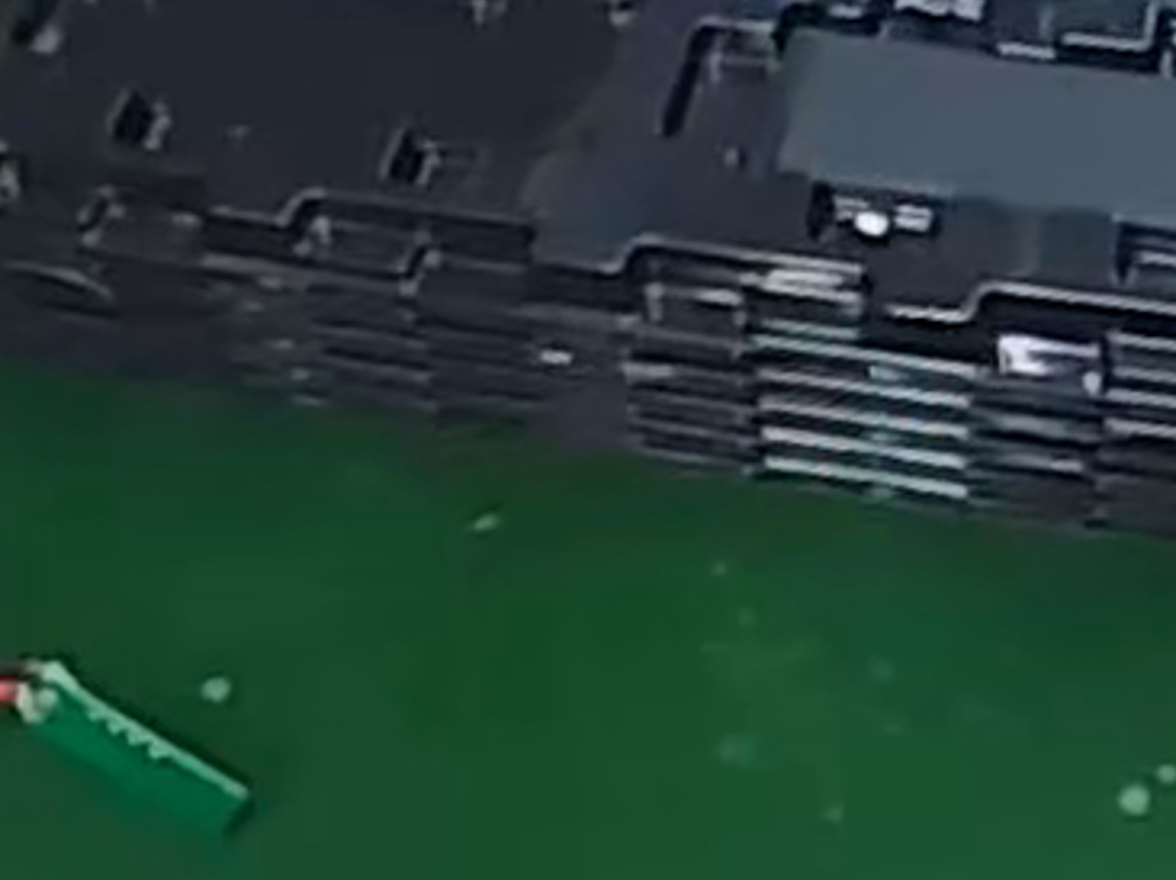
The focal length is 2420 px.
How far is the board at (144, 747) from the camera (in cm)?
38.3
